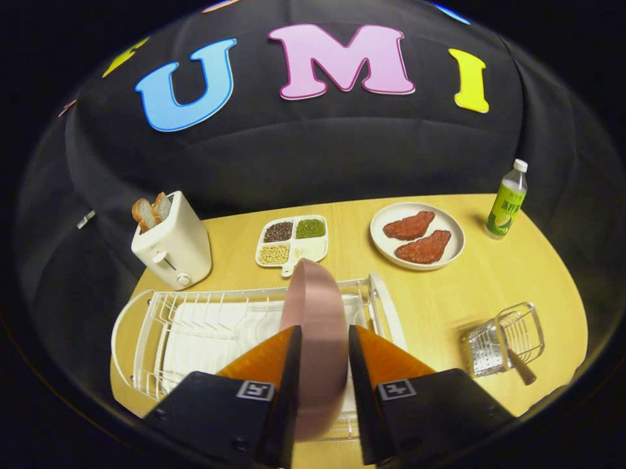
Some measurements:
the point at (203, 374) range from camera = 0.065 metres
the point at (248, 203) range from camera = 0.597 metres
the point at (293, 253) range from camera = 0.416 metres
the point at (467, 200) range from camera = 0.488 metres
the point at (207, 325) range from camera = 0.319 metres
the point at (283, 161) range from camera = 0.515 metres
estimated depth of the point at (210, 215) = 0.619 metres
